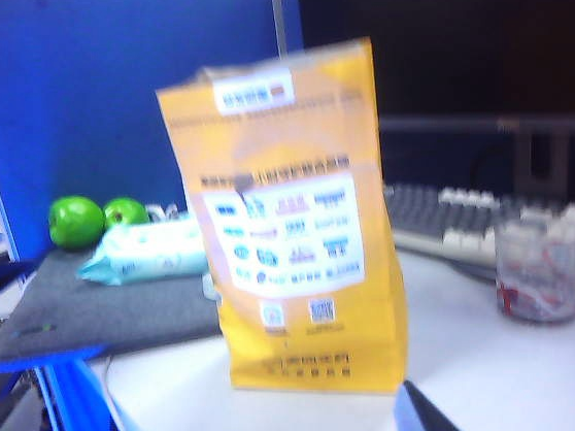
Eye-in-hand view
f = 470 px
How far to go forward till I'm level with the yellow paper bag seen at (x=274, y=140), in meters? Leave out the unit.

0.237

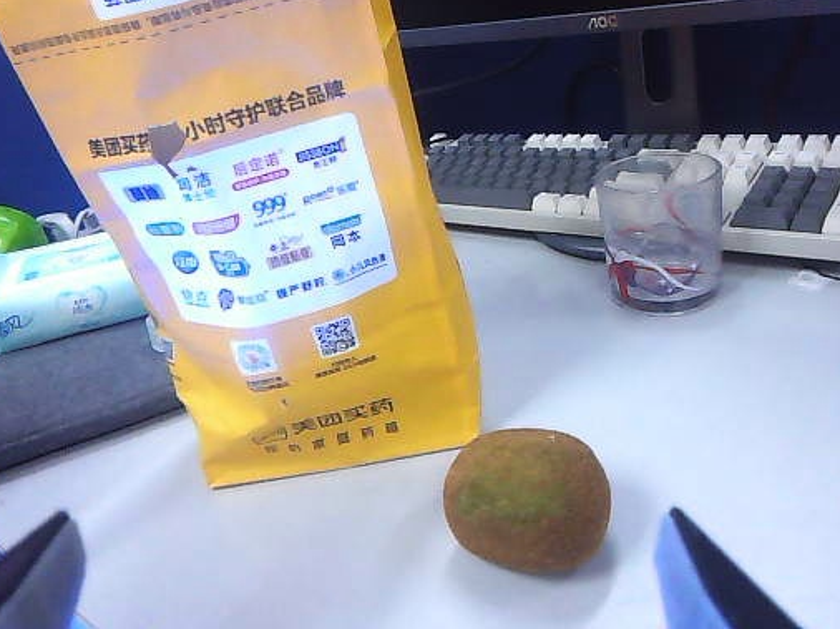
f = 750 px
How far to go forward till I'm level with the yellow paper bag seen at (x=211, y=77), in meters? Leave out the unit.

0.229

